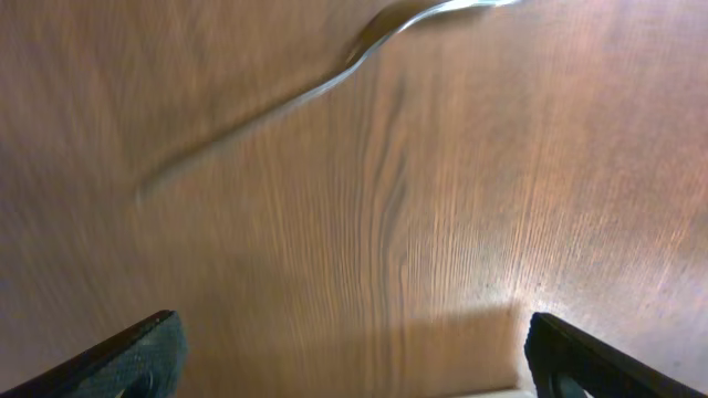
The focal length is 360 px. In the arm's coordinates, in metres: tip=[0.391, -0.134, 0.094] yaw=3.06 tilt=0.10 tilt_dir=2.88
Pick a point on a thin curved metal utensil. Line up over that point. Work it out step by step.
Thin curved metal utensil: at (382, 32)
Spot straight below the gripper: (332, 179)
Error right in the image: about 0.023 m
Error up in the image: about 0.070 m
Image right, in the arm's axes = (cos(yaw), sin(yaw)) = (cos(3.06), sin(3.06)) = (-0.997, 0.082)
Image up, in the arm's axes = (-sin(yaw), cos(yaw)) = (-0.082, -0.997)
Move = error right * image right + error up * image up = 0.023 * (-0.997, 0.082) + 0.070 * (-0.082, -0.997) = (-0.029, -0.068) m
Target = tip + move = (0.391, -0.134) + (-0.029, -0.068) = (0.362, -0.202) m
Distance to move = sqrt((-0.029)^2 + (-0.068)^2) = 0.074 m
Lined up before the move (within 0.02 m)? 0.074 >= 0.02, so no
